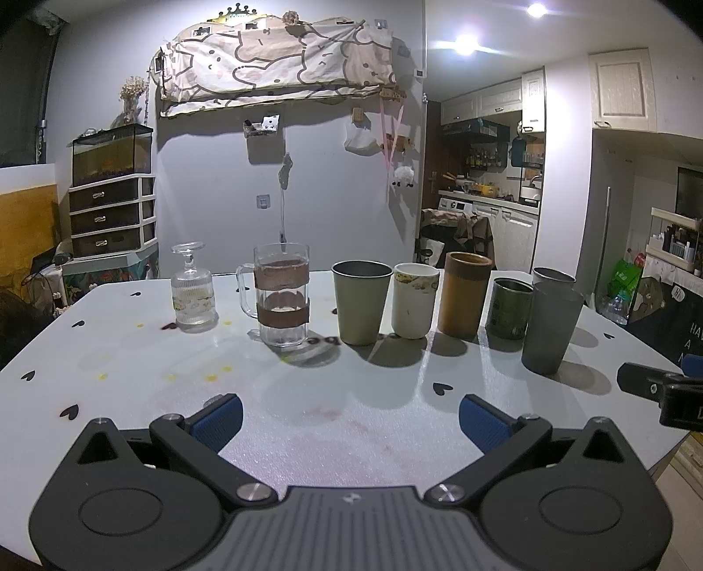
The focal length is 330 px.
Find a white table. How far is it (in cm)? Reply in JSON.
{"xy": [132, 352], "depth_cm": 39.4}
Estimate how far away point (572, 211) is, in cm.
154.6
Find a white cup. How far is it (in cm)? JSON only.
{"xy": [414, 301], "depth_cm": 43.9}
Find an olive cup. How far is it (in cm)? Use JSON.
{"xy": [360, 303], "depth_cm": 42.1}
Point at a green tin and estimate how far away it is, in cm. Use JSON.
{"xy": [509, 310], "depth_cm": 46.8}
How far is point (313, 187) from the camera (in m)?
1.240
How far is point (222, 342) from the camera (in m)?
0.442
